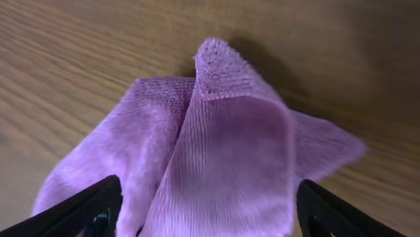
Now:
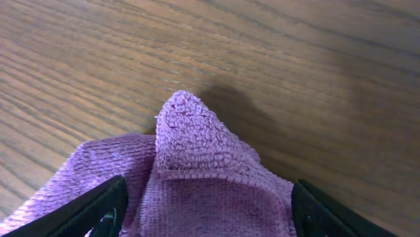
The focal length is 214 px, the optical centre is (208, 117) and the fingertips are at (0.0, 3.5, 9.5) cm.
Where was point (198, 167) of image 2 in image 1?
[230, 89]
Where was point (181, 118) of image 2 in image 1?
[214, 56]
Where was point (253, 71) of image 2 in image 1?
[266, 25]
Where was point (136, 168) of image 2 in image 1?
[177, 97]
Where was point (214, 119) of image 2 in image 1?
[240, 57]
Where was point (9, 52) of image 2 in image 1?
[56, 18]
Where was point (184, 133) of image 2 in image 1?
[218, 66]
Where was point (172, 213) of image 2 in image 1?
[209, 127]
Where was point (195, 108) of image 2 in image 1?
[225, 49]
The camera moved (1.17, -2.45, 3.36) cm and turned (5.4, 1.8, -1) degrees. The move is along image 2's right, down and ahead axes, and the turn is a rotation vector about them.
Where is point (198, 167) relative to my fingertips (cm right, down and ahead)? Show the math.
Match in image 1: (230, 89)
Lens distortion: small
Without the rotation = (230, 89) rotated by (-5.4, -1.8, 1) degrees = (223, 110)
Disparity in y = 110 - 167 = -57 px
Pixels from centre = 110 - 117 = -7 px
Depth = (focal length · move down - pixels from centre · move ahead) / disparity = (214 · (-2.45) - (-7) · 3.36) / (-57) = (-524.3 - (-23.52)) / (-57) = -500.78 / (-57) = 8.8 cm
Right of the camera = (x - centre x) · depth / focal length = (198 - 208) · 8.8 / 214 = -0.4 cm
Down from the camera = (y - centre y) · depth / focal length = (167 - 117) · 8.8 / 214 = 2.1 cm
Offset = (right, down, depth) - fingertips = (-0.4, 2.1, 8.8) - (0.0, 3.5, 9.5) = (-0.4, -1.4, -0.7) cm
Would closing now pinch that exact spot? maybe
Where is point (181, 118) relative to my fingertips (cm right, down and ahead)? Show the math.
Match in image 1: (214, 56)
Lens distortion: small
Without the rotation = (214, 56) rotated by (-5.4, -1.8, 1) degrees = (208, 77)
Disparity in y = 77 - 118 = -41 px
Pixels from centre = 77 - 117 = -40 px
Depth = (focal length · move down - pixels from centre · move ahead) / disparity = (214 · (-2.45) - (-40) · 3.36) / (-41) = (-524.3 - (-134.4)) / (-41) = -389.9 / (-41) = 9.5 cm
Right of the camera = (x - centre x) · depth / focal length = (181 - 208) · 9.5 / 214 = -1.2 cm
Down from the camera = (y - centre y) · depth / focal length = (118 - 117) · 9.5 / 214 = 0.0 cm
Offset = (right, down, depth) - fingertips = (-1.2, 0.0, 9.5) - (0.0, 3.5, 9.5) = (-1.2, -3.5, 0.0) cm
Would closing now pinch that exact spot? no
